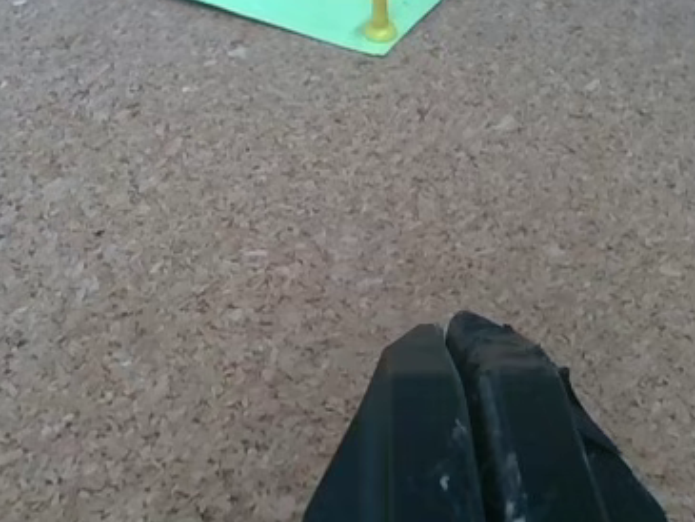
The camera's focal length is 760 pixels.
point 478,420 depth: 73mm
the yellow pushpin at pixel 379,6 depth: 169mm
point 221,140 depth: 147mm
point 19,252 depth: 126mm
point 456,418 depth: 72mm
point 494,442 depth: 68mm
